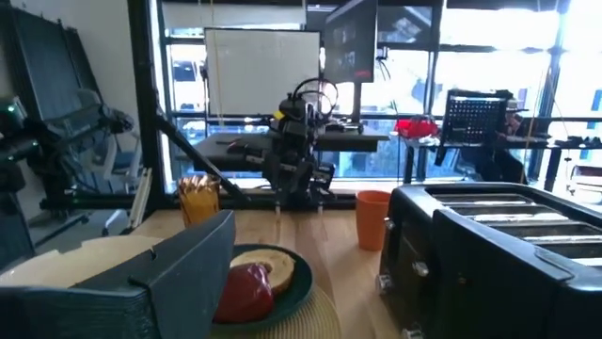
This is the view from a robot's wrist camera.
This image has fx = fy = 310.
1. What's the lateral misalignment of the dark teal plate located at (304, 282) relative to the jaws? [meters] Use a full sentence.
For the fingers to line up with the dark teal plate located at (304, 282), the hand should shift 0.016 m to the left.
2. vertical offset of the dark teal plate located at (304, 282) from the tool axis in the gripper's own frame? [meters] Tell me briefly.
Shift 0.261 m down.
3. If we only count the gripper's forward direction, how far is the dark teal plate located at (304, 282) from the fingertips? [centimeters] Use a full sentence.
The remaining forward travel before the fingers are even with the dark teal plate located at (304, 282) is 27.5 cm.
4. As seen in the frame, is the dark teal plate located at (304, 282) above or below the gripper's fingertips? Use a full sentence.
The dark teal plate located at (304, 282) appears below the gripper's fingertips in the frame.
